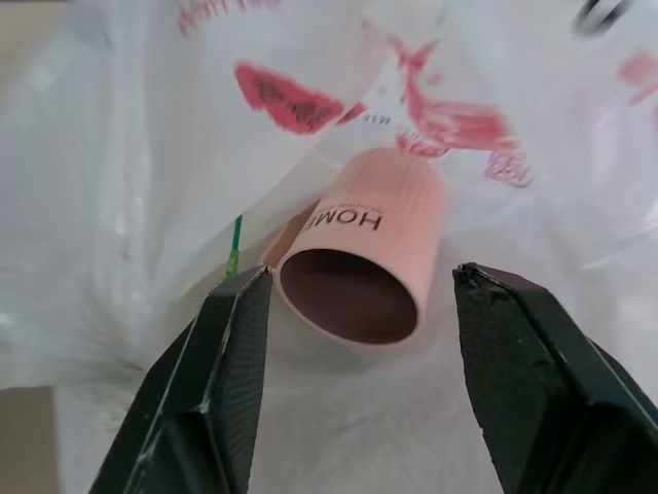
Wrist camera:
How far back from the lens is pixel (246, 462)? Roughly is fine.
Roughly 0.07 metres from the viewpoint.
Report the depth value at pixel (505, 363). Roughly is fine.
I'd estimate 0.07 metres.
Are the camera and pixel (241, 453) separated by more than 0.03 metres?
Yep
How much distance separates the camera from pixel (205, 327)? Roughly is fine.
Around 0.07 metres.
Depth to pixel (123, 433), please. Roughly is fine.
0.06 metres from the camera.
